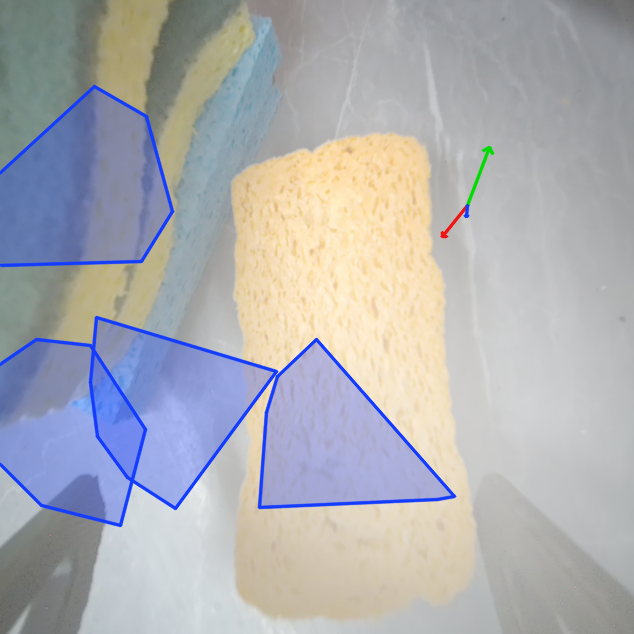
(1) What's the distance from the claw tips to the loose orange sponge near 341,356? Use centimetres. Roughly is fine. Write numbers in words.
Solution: Three centimetres.
